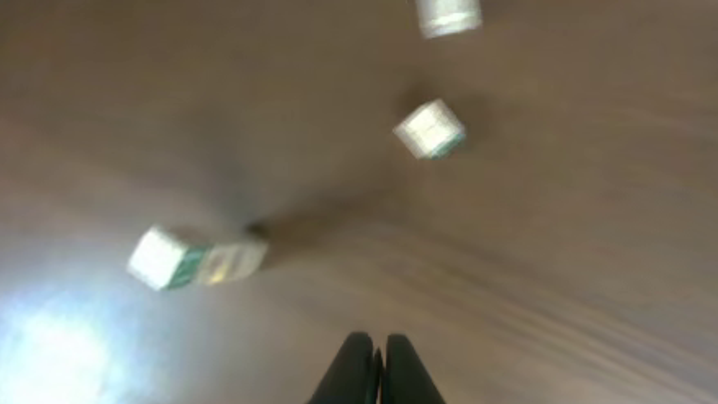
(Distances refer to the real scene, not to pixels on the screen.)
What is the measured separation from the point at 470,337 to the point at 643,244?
0.467ft

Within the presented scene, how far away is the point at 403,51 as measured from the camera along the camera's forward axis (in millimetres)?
428

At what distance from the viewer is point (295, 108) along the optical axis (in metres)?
0.452

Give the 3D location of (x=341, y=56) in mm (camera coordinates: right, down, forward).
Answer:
(-15, -123, 443)

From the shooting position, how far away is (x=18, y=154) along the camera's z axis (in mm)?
531

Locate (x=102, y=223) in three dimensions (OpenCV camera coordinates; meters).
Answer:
(-0.238, 0.019, 0.500)

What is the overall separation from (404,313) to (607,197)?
175 mm

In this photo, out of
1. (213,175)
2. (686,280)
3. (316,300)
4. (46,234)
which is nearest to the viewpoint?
(686,280)

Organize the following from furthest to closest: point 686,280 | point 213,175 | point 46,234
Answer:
point 46,234
point 213,175
point 686,280

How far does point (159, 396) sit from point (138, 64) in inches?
11.85

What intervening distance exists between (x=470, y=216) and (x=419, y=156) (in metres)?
0.062

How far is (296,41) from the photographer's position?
45.4 cm

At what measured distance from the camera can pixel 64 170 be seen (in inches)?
20.25

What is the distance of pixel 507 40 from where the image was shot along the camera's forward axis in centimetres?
40.5

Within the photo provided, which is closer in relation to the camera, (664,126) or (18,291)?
(664,126)

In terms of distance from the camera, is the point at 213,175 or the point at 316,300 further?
the point at 213,175

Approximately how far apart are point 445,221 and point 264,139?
17.0 centimetres

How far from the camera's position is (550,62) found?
15.60 inches

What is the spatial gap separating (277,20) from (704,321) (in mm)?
406

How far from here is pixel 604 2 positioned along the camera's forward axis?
38.7 centimetres

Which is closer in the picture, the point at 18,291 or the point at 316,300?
the point at 316,300

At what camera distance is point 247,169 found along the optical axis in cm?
46.2

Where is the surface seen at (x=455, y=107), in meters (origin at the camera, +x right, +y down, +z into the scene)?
(0.077, -0.075, 0.415)
